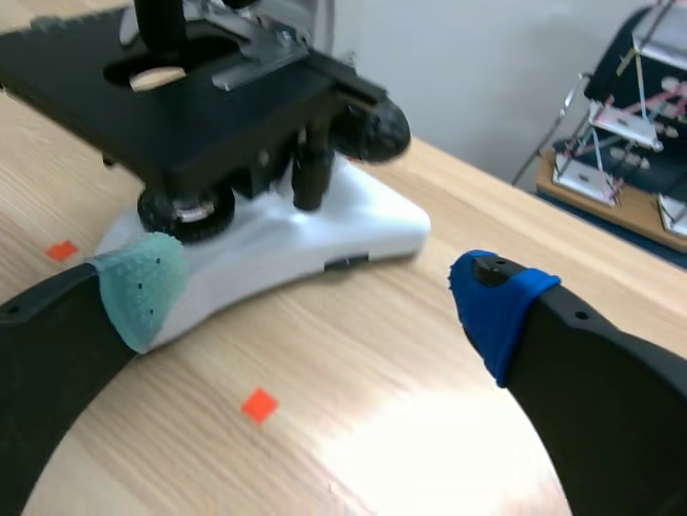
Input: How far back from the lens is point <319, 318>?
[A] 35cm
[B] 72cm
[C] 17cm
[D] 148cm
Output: [A] 35cm
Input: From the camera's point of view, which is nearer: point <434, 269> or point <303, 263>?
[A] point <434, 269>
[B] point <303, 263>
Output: [B] point <303, 263>
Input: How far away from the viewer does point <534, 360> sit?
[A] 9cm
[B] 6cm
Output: [A] 9cm
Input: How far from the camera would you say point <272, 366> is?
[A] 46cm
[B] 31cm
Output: [B] 31cm
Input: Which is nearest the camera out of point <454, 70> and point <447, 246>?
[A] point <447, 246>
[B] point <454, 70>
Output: [A] point <447, 246>
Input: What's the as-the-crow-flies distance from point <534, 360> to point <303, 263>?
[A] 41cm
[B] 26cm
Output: [B] 26cm
